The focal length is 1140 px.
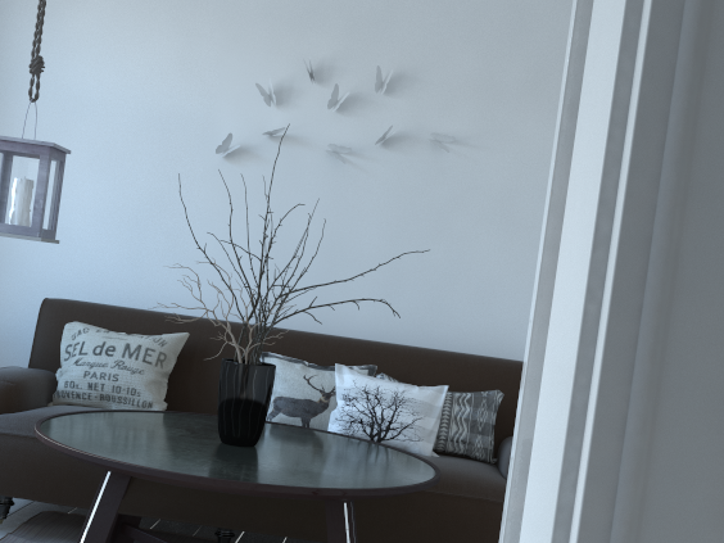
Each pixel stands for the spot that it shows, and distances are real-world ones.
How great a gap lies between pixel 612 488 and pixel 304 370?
361 centimetres

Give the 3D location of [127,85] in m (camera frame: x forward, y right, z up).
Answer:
(5.02, -1.03, 0.81)

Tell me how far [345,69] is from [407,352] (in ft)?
4.15

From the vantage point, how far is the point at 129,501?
13.1ft

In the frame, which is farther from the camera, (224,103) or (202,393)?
(224,103)

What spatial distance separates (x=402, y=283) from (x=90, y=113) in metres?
1.56

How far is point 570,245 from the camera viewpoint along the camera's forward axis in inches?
43.1

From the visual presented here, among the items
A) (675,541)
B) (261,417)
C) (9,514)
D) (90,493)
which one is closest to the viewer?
(675,541)

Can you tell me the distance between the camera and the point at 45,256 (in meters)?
5.03

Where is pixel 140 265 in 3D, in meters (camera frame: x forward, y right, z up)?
(5.01, -0.97, 0.03)

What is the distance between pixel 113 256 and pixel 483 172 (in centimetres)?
166

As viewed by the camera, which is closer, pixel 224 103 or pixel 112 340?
pixel 112 340

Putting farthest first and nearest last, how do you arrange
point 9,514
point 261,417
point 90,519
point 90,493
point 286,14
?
point 286,14
point 9,514
point 90,493
point 261,417
point 90,519

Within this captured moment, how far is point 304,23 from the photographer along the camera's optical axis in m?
4.99

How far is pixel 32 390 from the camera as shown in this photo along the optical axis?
4.35 meters

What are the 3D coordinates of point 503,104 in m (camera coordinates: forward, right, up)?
(4.95, 0.61, 0.72)

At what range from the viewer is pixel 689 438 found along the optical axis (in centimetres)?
92

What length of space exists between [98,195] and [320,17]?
1247 millimetres

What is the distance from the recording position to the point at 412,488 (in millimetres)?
3323

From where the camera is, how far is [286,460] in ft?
11.5

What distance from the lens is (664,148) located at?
3.04ft

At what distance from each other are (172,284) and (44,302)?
0.55 meters

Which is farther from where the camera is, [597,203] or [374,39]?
[374,39]
